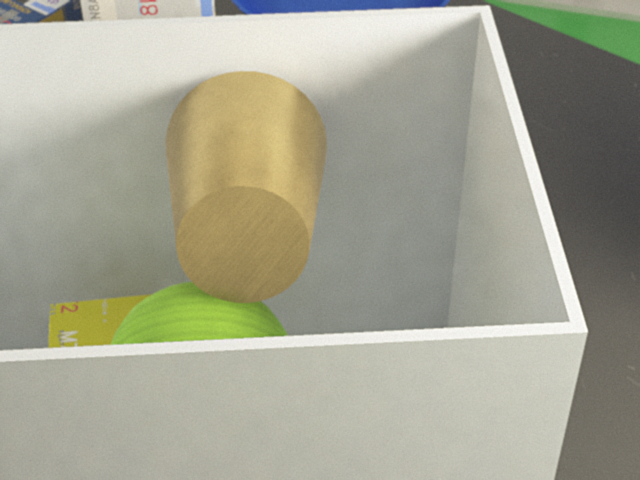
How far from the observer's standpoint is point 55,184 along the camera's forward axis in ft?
1.957

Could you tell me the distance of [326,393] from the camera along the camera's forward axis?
0.415 m

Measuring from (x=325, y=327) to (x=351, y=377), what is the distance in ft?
0.897

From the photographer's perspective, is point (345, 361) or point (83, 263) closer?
point (345, 361)

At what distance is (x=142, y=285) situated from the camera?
65.0cm

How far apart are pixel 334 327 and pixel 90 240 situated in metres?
0.150

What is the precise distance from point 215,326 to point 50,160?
0.500ft

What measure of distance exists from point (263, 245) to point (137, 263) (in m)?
0.171

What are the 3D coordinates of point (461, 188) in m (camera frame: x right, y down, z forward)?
(0.073, -0.027, 0.616)

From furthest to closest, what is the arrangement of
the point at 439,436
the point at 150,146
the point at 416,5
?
1. the point at 416,5
2. the point at 150,146
3. the point at 439,436

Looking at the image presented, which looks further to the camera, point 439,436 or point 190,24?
point 190,24

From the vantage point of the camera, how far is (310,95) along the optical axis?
56.8cm

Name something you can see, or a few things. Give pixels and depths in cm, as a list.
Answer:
- cup [244,183]: 47.4 cm

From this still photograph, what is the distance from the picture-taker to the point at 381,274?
656mm

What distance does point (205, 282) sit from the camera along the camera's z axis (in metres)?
0.492

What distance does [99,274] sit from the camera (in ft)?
2.107

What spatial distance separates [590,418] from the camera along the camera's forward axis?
650 mm

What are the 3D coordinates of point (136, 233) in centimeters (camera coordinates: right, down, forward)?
(-9.6, -0.3, 62.3)
